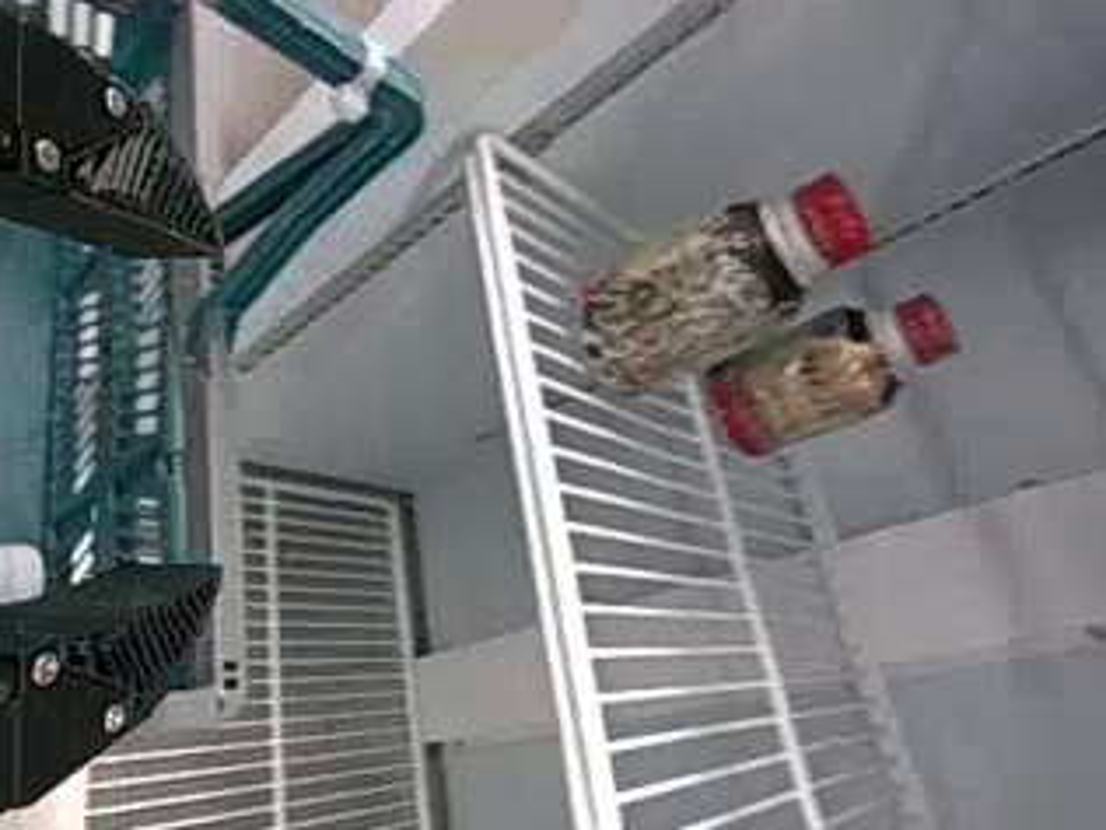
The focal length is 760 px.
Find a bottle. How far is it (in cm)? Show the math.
Position in the image: (705, 288)
Opposite edges: (585, 352), (860, 214)
Apparent span = √((860 − 585)² + (352 − 214)²) = 308 px
True span ≈ 12.9 cm
Distance = focal length × true span ÷ apparent span = 760 × 12.9 ÷ 308 = 31.8 cm
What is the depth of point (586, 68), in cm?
36.8
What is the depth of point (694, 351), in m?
0.346
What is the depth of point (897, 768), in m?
0.486
